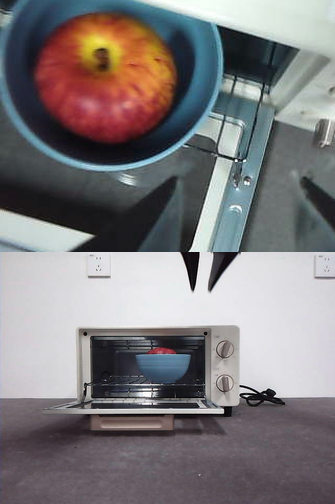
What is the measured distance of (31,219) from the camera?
1.153 feet

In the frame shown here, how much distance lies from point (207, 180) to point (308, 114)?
0.382ft

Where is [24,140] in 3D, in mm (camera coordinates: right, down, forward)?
(-111, 11, 398)

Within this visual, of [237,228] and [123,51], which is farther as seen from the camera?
[237,228]

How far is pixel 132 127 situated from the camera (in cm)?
25.8

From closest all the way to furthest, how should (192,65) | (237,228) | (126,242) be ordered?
(126,242)
(192,65)
(237,228)

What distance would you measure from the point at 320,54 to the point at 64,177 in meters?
0.26

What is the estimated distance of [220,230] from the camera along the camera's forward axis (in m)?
0.34

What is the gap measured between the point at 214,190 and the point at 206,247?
0.04 meters

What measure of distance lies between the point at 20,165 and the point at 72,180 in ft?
0.14

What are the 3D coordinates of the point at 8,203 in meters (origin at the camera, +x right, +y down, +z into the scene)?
(-0.121, 0.059, 0.392)

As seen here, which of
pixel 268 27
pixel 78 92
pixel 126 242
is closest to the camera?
pixel 126 242

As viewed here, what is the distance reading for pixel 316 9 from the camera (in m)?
0.19

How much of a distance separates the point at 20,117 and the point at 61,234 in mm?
119

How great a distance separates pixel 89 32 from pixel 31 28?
0.135 ft

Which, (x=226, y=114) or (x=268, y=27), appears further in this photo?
(x=226, y=114)

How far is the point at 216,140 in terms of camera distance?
0.35 metres

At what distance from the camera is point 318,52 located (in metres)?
0.19

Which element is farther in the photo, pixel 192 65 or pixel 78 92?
pixel 192 65

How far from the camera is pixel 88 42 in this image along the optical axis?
256 millimetres

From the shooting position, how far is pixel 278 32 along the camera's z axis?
189mm

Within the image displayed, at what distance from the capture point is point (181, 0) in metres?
0.19

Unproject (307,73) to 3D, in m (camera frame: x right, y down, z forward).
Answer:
(0.071, -0.027, 0.233)
